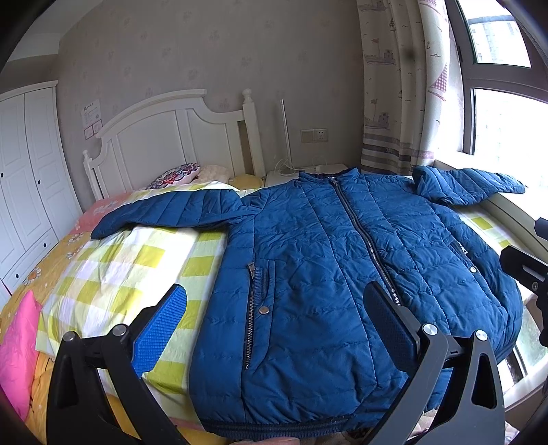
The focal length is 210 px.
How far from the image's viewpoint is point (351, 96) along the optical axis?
3.670 feet

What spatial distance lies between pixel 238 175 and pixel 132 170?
87.4 cm

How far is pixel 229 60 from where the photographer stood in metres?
1.006

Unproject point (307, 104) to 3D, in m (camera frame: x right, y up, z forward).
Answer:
(0.203, 0.784, 1.165)

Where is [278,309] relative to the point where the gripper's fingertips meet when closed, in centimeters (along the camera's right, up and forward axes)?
(0.4, -7.1, 12.8)

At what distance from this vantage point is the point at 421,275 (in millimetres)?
257

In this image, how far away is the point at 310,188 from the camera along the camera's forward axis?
0.580 metres

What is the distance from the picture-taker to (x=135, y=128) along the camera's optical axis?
3.798 ft

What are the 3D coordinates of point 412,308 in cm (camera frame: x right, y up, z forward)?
(17.5, -10.2, 21.5)

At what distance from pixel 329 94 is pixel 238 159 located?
0.738m

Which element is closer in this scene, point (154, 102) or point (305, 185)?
point (305, 185)

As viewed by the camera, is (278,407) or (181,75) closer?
(278,407)

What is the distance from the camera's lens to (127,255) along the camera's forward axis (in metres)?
0.341

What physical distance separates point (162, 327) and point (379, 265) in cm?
30.5

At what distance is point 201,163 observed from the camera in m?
1.313

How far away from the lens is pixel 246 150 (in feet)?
4.218

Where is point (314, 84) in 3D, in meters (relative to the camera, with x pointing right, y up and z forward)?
(0.243, 0.913, 1.093)

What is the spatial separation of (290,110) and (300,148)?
10.27 inches

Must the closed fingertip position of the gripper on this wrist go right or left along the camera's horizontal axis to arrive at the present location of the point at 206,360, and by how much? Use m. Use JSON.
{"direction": "left", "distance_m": 0.080}

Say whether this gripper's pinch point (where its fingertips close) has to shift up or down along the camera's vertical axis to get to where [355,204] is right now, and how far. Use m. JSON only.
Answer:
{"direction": "up", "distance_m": 0.090}

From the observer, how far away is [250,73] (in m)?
1.058

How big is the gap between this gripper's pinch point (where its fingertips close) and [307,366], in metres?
0.129

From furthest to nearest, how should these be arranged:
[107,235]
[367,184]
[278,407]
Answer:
1. [367,184]
2. [107,235]
3. [278,407]

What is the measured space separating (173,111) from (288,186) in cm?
109.7

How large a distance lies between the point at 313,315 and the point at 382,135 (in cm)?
106.1

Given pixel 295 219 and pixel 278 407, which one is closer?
pixel 278 407

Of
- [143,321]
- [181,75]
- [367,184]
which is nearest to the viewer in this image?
[143,321]
